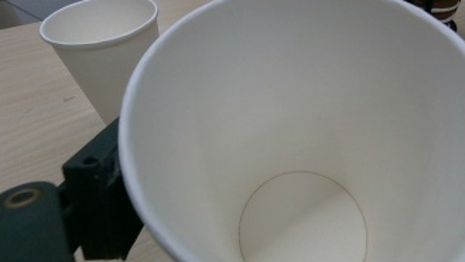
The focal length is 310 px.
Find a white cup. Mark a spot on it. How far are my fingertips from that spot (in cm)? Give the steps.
Where the fingertips would meet: at (296, 109), depth ~ 11.2 cm
White cup: at (101, 31), depth ~ 24.0 cm
Forward = object depth - fingertip depth = 24.0 - 11.2 = 12.8 cm
Right of the fingertips ~ -14.2 cm
Down from the fingertips ~ -5.4 cm
Distance = sqrt(forward**2 + right**2 + down**2) = sqrt(12.8**2 + (-14.2)**2 + (-5.4)**2) = 19.9 cm
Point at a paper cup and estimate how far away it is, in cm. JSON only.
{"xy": [317, 147], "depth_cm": 14.1}
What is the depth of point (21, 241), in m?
0.050
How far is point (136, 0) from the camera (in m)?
0.235
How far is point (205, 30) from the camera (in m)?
0.090
